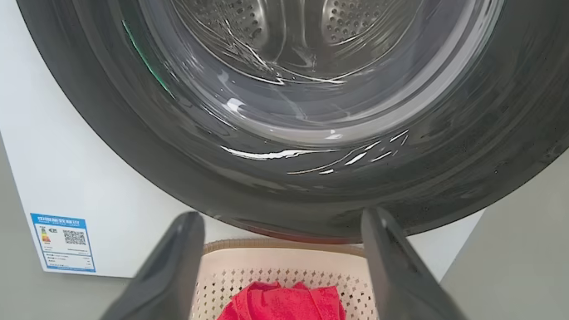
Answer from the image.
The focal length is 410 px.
Guess how far the spot at pixel [508, 27] is from the lens. (in centimetres) Somewhere near 32.4 centimeters.
What's nearer the camera in this picture, the spot at pixel [507, 28] or the spot at pixel [285, 69]? The spot at pixel [507, 28].
I need the actual distance from the spot at pixel [285, 69] to the spot at pixel [520, 125], not the on-screen one. (in centimetres) My estimate is 22.9 centimeters.
is the camera less than 20 centimeters away from the spot at pixel [204, 51]
Reply YES or NO. NO.
When you look at this picture and think about how far things are from the camera, which would you say is nearer, the spot at pixel [126, 37] or the spot at pixel [278, 190]? That would be the spot at pixel [126, 37].
